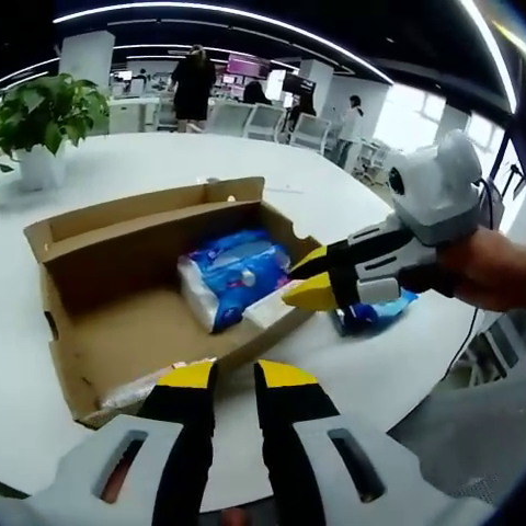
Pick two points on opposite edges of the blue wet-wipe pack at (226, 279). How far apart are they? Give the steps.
Physical size ≈ 13.4 cm
Edge pixels: (186, 302), (282, 249)
Size in the image = √((282 − 186)² + (302 − 249)²) = 110 px
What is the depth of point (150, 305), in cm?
26.2
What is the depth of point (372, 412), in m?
0.20
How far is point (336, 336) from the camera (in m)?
0.28
